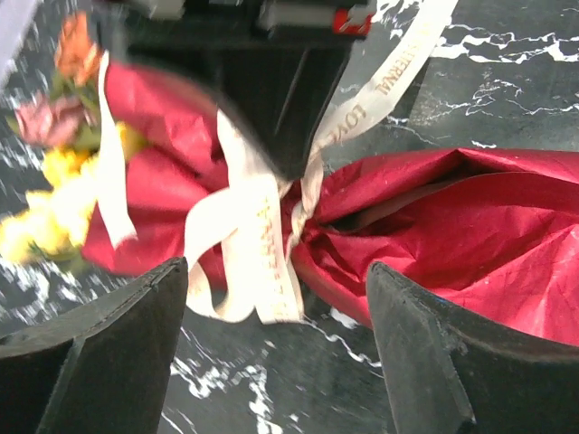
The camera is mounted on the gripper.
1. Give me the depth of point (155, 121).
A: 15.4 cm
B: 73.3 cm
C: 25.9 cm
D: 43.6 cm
C: 25.9 cm
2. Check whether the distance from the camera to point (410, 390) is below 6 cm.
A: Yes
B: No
B: No
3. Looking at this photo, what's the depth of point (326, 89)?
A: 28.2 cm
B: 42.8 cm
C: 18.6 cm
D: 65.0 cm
C: 18.6 cm
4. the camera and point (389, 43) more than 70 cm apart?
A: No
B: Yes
A: No
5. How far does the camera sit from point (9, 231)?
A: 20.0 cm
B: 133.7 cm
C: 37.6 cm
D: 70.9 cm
C: 37.6 cm
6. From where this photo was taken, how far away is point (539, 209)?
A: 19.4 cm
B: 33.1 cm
A: 19.4 cm
